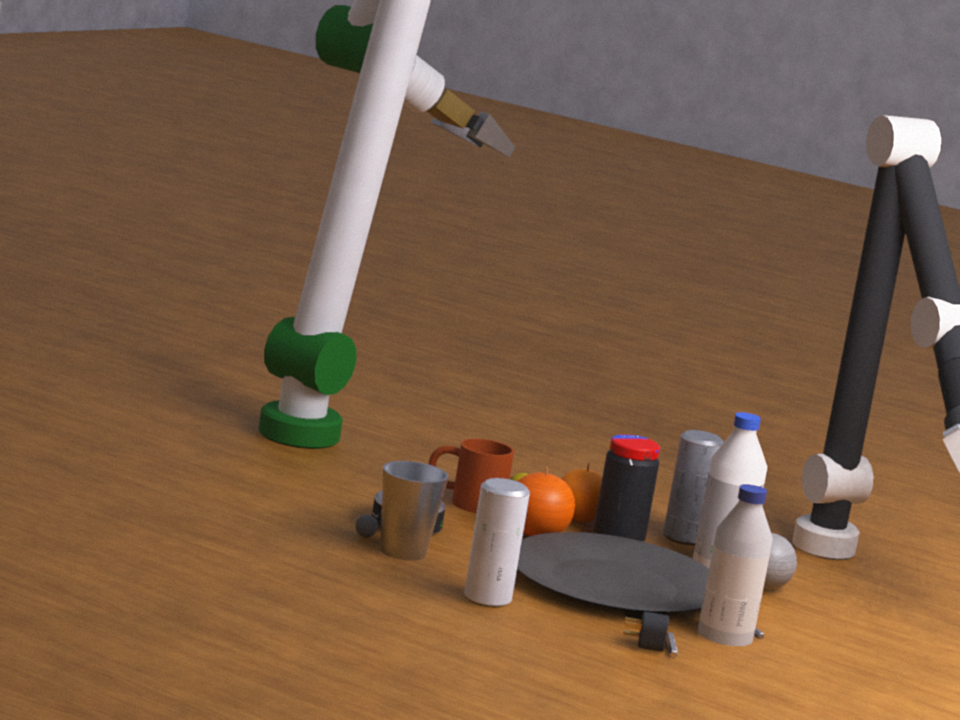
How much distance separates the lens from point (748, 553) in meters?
2.586

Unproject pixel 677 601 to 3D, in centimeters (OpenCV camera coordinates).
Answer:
(22.3, 27.3, 270.2)

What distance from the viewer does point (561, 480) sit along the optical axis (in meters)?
2.865

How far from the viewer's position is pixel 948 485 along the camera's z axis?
3.382m

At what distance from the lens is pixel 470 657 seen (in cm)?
245.9

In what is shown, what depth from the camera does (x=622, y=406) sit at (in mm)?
3524

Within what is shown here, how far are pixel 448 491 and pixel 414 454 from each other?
0.145 meters

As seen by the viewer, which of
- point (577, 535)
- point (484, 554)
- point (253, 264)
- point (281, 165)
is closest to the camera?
point (484, 554)

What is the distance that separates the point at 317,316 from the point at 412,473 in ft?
1.245

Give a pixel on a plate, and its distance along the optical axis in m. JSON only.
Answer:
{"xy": [614, 571], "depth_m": 2.781}

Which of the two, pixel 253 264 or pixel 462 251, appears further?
pixel 462 251

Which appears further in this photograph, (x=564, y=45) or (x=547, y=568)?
(x=564, y=45)

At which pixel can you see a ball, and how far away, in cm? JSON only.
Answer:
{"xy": [366, 526], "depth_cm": 276.0}

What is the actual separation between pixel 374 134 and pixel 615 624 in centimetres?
76.4

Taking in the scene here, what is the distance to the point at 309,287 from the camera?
120.65 inches

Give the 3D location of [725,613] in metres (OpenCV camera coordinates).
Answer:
(0.267, 0.276, 2.604)

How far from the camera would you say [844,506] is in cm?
296.4

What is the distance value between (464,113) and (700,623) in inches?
35.13

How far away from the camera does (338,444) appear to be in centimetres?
311.5
